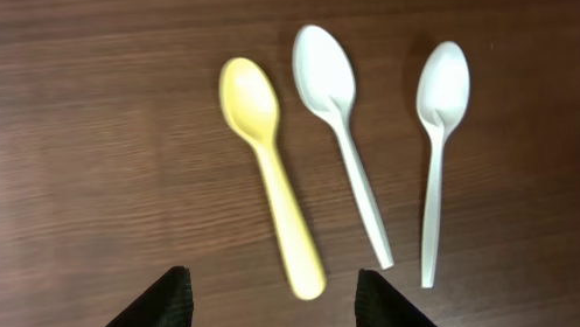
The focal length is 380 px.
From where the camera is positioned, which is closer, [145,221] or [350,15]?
[145,221]

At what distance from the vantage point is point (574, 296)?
294 mm

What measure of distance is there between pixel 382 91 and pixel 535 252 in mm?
165

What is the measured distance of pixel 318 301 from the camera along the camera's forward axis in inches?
10.08

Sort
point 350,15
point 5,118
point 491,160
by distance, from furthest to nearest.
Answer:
1. point 491,160
2. point 350,15
3. point 5,118

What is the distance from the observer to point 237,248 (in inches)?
9.65

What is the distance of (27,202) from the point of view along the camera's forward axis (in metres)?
0.221

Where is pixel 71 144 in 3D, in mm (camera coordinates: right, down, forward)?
(-134, -12, 225)

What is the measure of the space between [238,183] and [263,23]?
10.7 cm

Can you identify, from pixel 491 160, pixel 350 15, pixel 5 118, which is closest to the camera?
pixel 5 118

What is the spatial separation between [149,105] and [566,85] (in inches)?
12.03

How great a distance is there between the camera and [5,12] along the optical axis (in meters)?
0.217

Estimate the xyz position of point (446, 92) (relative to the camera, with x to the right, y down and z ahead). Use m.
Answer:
(0.106, -0.048, 0.259)

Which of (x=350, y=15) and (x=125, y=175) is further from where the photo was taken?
(x=350, y=15)

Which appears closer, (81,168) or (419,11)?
(81,168)

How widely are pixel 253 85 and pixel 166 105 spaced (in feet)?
0.188

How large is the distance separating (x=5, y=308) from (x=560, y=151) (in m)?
0.391

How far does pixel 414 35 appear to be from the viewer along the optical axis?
0.269m

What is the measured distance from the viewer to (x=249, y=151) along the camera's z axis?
0.809 ft

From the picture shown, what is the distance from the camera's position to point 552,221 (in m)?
0.290

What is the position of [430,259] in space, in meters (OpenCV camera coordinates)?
(0.097, 0.066, 0.269)

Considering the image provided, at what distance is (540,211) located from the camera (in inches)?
11.36

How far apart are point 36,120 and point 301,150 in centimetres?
16.6
